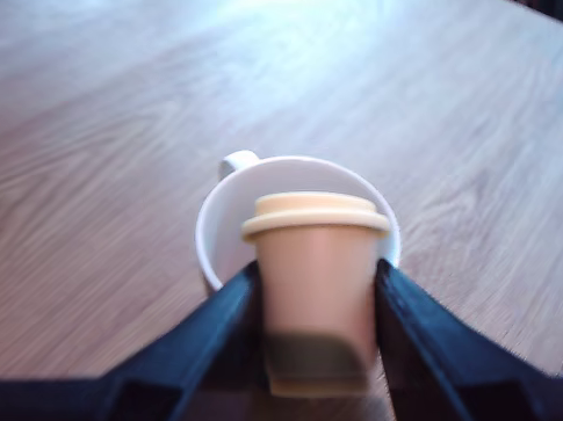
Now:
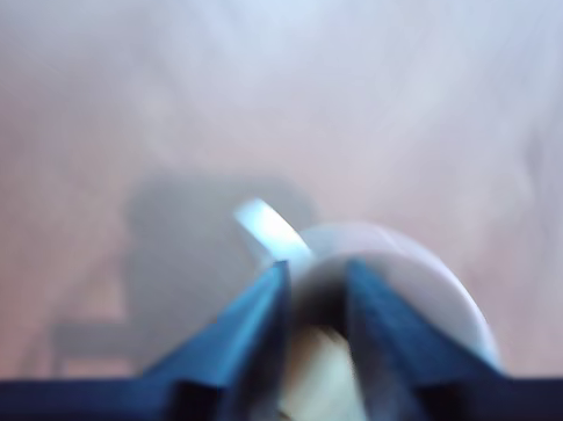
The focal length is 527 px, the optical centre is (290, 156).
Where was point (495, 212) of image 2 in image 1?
[436, 229]
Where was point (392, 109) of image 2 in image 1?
[359, 147]
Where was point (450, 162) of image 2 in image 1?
[402, 190]
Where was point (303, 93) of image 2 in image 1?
[288, 128]
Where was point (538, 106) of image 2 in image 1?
[480, 159]
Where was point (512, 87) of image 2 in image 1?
[460, 144]
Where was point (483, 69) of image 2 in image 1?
[437, 129]
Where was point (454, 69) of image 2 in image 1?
[413, 126]
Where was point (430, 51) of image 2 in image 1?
[395, 113]
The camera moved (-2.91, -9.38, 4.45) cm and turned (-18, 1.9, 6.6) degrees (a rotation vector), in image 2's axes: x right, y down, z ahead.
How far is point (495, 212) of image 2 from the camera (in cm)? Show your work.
In image 1: (436, 229)
Lens distortion: small
Corrected for the turn = (436, 229) rotated by (18, -1.9, -6.6) degrees = (417, 46)
Shift in y = 46 − 212 = -166 px
Pixels from centre = 46 − 156 = -110 px
Depth = (focal length × move down − pixels from centre × move ahead) / shift = (527 × (-9.38) − (-110) × 4.45) / (-166) = (-4943.26 − (-489.5)) / (-166) = -4453.76 / (-166) = 26.8 cm
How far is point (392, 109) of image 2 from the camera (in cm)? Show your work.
In image 1: (359, 147)
Lens distortion: small
Corrected for the turn = (359, 147) rotated by (18, -1.9, -6.6) degrees = (333, -32)
Shift in y = -32 − 109 = -141 px
Pixels from centre = -32 − 156 = -188 px
Depth = (focal length × move down − pixels from centre × move ahead) / shift = (527 × (-9.38) − (-188) × 4.45) / (-141) = (-4943.26 − (-836.6)) / (-141) = -4106.66 / (-141) = 29.1 cm
